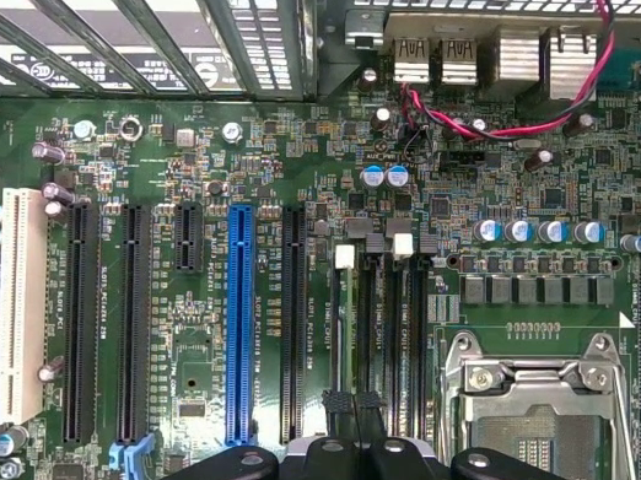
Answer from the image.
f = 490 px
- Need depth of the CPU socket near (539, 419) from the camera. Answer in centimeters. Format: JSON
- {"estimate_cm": 19.2}
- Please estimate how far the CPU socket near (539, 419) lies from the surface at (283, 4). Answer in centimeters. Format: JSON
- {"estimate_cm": 17.9}
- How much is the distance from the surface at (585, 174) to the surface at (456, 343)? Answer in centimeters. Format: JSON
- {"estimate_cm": 8.8}
